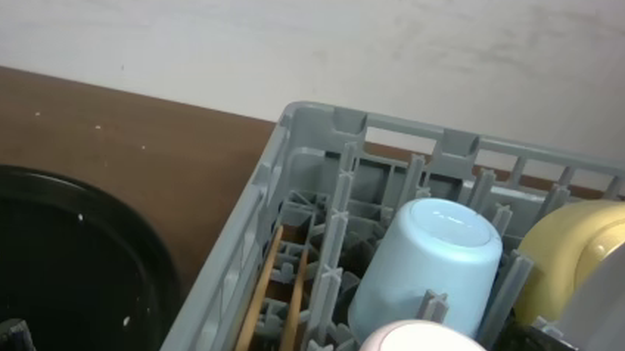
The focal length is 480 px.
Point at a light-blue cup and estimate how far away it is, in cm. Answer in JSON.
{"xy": [437, 255], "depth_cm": 24.2}
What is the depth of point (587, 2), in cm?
49.6
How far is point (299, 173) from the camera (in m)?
0.446
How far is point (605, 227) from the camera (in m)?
0.266
